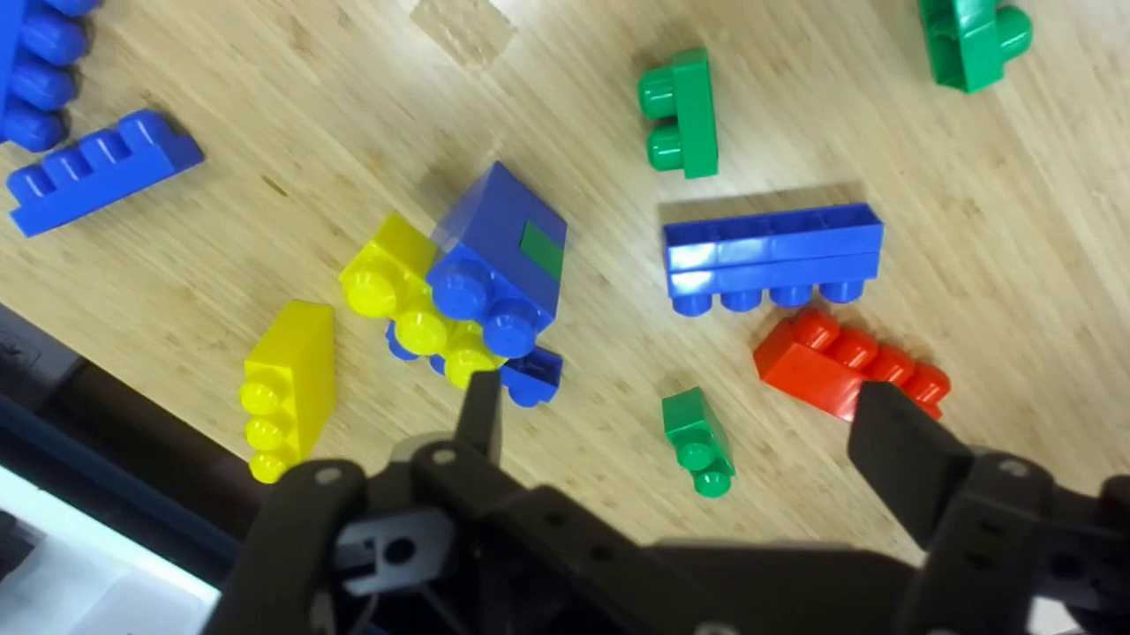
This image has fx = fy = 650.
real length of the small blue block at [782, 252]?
12.6 cm
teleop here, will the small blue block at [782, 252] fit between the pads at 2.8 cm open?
no
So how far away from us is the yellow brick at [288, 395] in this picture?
42.0 cm
